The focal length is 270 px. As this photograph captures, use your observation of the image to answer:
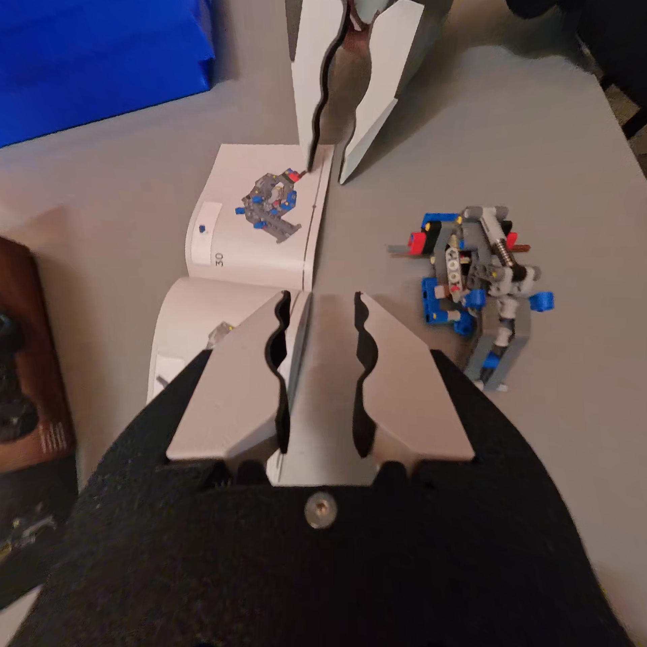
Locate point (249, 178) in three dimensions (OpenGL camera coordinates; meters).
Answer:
(-0.063, 0.123, -0.231)

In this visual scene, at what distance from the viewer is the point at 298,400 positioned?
0.195 meters

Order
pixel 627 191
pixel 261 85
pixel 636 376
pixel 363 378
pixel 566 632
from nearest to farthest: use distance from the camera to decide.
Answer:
pixel 566 632 < pixel 363 378 < pixel 636 376 < pixel 627 191 < pixel 261 85

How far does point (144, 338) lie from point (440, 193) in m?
0.263

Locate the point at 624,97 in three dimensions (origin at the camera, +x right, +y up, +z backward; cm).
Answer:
(59.4, 44.5, -53.5)

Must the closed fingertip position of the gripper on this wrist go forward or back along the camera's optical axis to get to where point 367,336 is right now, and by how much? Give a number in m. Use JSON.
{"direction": "back", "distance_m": 0.051}

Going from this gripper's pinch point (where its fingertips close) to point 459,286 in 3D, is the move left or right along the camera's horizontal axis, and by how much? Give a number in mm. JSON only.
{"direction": "right", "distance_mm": 86}

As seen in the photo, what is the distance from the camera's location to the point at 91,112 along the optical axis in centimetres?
26.3

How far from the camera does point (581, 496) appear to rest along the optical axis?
0.533ft

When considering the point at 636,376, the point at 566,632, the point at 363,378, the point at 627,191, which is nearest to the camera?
the point at 566,632

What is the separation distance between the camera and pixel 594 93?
213mm

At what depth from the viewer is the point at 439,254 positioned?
0.184 m

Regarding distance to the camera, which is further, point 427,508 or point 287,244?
point 287,244

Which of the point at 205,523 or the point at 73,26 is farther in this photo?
the point at 73,26

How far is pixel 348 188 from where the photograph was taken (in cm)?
22.4

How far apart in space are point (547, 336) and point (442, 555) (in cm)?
19.3

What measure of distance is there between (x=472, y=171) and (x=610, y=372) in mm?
170

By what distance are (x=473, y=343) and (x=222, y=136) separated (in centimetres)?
27.5

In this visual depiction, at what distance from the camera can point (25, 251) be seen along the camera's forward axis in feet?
0.788

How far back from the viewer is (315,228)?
20.7 cm

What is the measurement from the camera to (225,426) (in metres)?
0.069

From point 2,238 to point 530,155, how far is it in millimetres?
431

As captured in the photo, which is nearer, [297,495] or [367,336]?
[297,495]

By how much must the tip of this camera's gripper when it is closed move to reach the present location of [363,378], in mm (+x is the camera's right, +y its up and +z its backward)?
(13, -32, 65)

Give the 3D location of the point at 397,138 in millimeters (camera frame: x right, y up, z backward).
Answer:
(62, 155, -228)

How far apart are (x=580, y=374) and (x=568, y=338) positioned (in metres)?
0.024

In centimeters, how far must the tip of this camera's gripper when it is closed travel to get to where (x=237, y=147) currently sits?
18.8
